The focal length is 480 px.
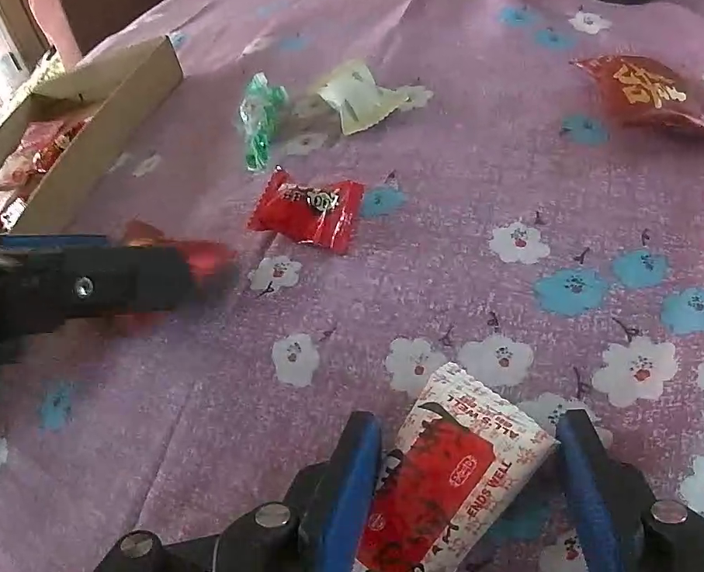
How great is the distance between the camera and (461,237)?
0.541 ft

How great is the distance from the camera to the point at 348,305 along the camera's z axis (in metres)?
0.161

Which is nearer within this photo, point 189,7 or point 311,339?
point 311,339

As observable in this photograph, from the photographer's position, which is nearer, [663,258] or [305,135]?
[663,258]

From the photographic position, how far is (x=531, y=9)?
254 mm

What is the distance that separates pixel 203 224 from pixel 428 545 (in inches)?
6.50

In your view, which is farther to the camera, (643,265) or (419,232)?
(419,232)

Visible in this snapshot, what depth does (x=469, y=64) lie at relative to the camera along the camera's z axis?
0.764ft

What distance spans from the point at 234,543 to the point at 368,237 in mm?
125

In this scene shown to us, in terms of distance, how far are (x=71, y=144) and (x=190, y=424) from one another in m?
0.188

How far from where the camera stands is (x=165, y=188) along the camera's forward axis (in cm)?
23.8

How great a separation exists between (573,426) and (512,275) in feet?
0.205

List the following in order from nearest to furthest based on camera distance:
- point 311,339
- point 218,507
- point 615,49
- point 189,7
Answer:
point 218,507 → point 311,339 → point 615,49 → point 189,7

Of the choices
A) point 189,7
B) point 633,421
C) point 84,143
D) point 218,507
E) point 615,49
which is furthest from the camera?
point 189,7

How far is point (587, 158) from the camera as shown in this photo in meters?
0.171

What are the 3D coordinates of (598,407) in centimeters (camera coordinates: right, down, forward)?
(6.7, 3.4, 11.6)

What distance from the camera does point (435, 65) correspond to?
239mm

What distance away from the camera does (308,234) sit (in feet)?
0.582

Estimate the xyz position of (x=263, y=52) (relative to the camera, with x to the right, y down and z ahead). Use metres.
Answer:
(-0.070, -0.163, 0.307)

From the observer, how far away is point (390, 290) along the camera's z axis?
0.160 meters

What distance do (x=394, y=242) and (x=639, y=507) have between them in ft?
0.406

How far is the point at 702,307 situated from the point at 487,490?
93 millimetres

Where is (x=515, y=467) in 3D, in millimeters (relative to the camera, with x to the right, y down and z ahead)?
(35, 41, 97)
